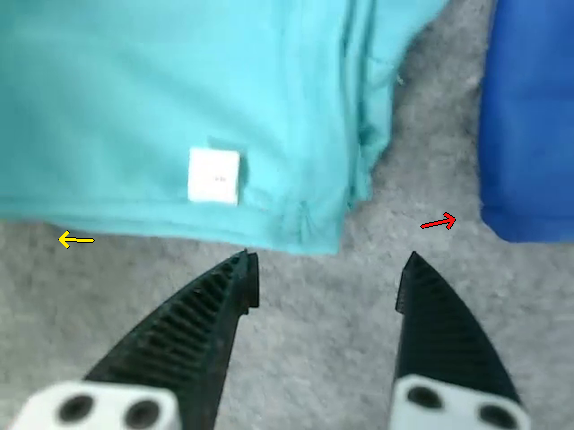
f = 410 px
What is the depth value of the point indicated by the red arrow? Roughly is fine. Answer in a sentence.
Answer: The point indicated by the red arrow is at a depth of 6 inches.
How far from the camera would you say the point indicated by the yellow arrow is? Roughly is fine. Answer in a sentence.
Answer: Relative to the camera, the point indicated by the yellow arrow sits at a depth of 7 inches.
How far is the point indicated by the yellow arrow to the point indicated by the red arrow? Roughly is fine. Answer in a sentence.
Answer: The distance from the point indicated by the yellow arrow to the point indicated by the red arrow is 6 inches.
